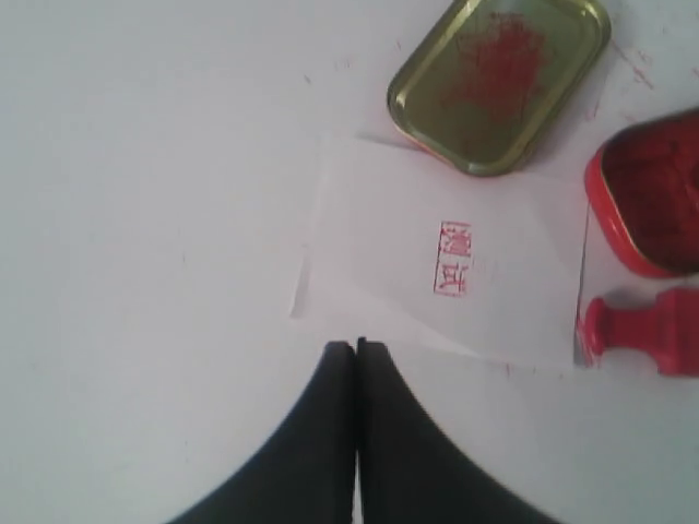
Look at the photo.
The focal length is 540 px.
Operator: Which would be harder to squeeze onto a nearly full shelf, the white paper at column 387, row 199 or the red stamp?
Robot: the white paper
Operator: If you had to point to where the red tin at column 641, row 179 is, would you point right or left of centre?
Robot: right
